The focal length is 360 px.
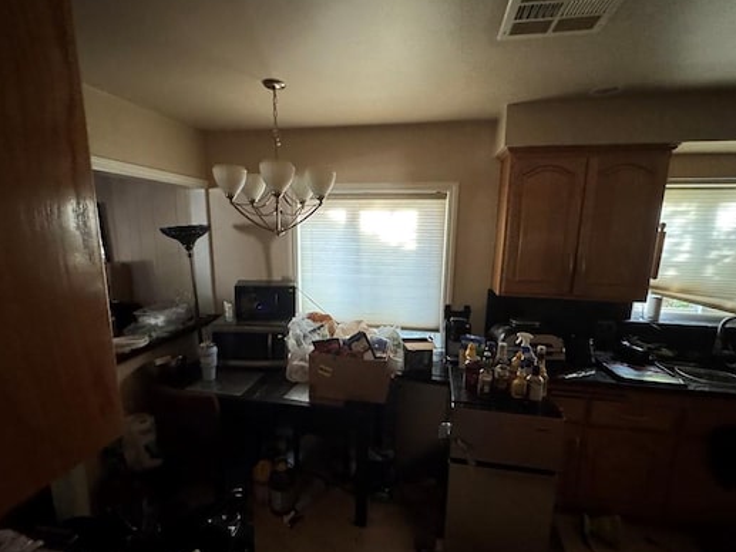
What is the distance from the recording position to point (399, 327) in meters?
2.74

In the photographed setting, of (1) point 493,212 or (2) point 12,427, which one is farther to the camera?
(1) point 493,212

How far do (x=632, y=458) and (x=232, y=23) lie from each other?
2.77m

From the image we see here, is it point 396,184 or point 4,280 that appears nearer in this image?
point 4,280

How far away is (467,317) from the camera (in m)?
2.48

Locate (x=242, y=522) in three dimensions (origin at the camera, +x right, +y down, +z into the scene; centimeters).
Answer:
(-48, 94, 128)

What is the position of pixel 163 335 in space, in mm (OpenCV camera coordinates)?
(-1362, 397, 2314)

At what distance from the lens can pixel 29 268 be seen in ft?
1.33

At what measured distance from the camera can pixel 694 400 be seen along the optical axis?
1.86 m

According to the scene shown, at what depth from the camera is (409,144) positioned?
8.22 feet

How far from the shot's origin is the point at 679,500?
1.94 m

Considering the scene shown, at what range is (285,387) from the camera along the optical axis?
81.6 inches

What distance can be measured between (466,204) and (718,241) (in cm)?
156

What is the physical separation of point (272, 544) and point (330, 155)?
243cm

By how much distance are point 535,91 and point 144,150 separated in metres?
2.21

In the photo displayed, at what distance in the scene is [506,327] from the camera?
2309 millimetres

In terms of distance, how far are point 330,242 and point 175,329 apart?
4.13ft

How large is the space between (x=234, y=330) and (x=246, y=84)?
1391 millimetres

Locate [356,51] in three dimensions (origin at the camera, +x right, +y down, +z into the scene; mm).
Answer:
(-49, -884, 1486)

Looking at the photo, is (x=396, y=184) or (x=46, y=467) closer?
(x=46, y=467)

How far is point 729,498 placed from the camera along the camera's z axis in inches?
74.8

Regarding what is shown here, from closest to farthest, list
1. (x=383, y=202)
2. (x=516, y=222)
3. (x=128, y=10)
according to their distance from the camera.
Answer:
1. (x=128, y=10)
2. (x=516, y=222)
3. (x=383, y=202)

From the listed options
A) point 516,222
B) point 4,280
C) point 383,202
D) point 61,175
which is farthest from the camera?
point 383,202
